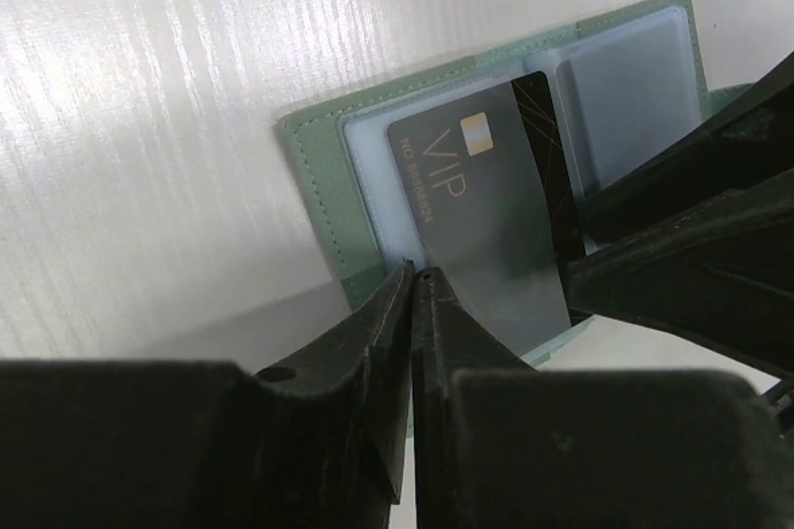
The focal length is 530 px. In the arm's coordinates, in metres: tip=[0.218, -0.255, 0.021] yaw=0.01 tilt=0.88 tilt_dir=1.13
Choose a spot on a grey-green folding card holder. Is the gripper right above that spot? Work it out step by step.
Grey-green folding card holder: pixel (622, 75)
Spot straight below the gripper: (410, 279)
Offset right in the picture ≈ 0.079 m
Offset up in the picture ≈ 0.061 m
Picture right, in the arm's axes = (cos(yaw), sin(yaw)) = (cos(0.01), sin(0.01)) = (1.000, 0.010)
Picture up, in the arm's axes = (-sin(yaw), cos(yaw)) = (-0.010, 1.000)
Move = offset right × picture right + offset up × picture up = 0.079 × (1.000, 0.010) + 0.061 × (-0.010, 1.000) = (0.078, 0.062) m
Goal = tip + move = (0.218, -0.255) + (0.078, 0.062) = (0.296, -0.193) m
Distance to move = √(0.078² + 0.062²) = 0.100 m
Lined up (within 0.02 m)? 0.100 ≥ 0.02, so no
